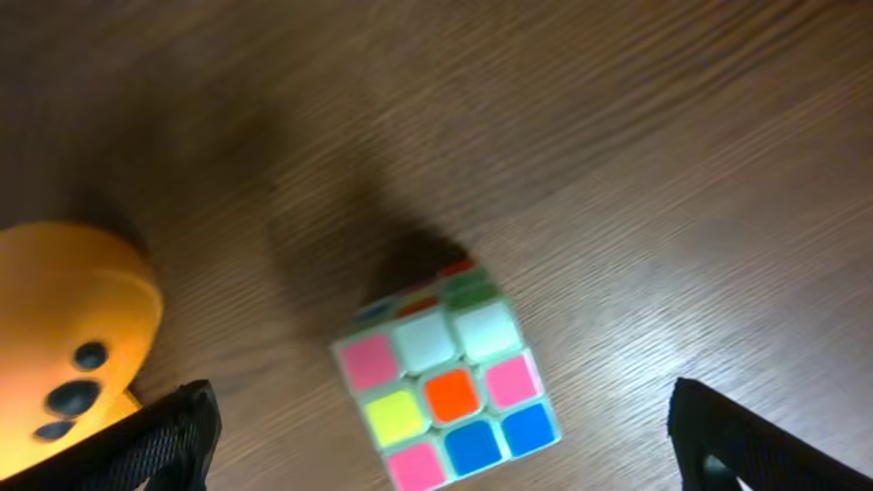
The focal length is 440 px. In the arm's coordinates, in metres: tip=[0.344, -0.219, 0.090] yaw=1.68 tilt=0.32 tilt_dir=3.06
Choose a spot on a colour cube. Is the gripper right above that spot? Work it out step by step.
Colour cube: pixel (438, 367)
Spot straight below the gripper: (424, 344)
Offset right in the image ≈ 0.004 m
Offset up in the image ≈ -0.008 m
Image right, in the arm's axes = (cos(yaw), sin(yaw)) = (cos(1.68), sin(1.68)) = (-0.109, 0.994)
Image up, in the arm's axes = (-sin(yaw), cos(yaw)) = (-0.994, -0.109)
Move = offset right × image right + offset up × image up = 0.004 × (-0.109, 0.994) + (-0.008) × (-0.994, -0.109) = (0.008, 0.005) m
Target = tip + move = (0.344, -0.219) + (0.008, 0.005) = (0.352, -0.214) m
Length of the move = √(0.008² + 0.005²) = 0.009 m
Lined up (within 0.02 m)? 0.009 < 0.02, so yes
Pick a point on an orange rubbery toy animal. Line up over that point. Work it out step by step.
Orange rubbery toy animal: pixel (79, 295)
Spot straight below the gripper: (424, 344)
Offset right in the image ≈ -0.109 m
Offset up in the image ≈ 0.012 m
Image right, in the arm's axes = (cos(yaw), sin(yaw)) = (cos(1.68), sin(1.68)) = (-0.109, 0.994)
Image up, in the arm's axes = (-sin(yaw), cos(yaw)) = (-0.994, -0.109)
Move = offset right × image right + offset up × image up = -0.109 × (-0.109, 0.994) + 0.012 × (-0.994, -0.109) = (0.000, -0.110) m
Target = tip + move = (0.344, -0.219) + (0.000, -0.110) = (0.344, -0.329) m
Length of the move = √(0.000² + (-0.110)²) = 0.110 m
Already lined up (within 0.02 m)? 0.110 ≥ 0.02, so no
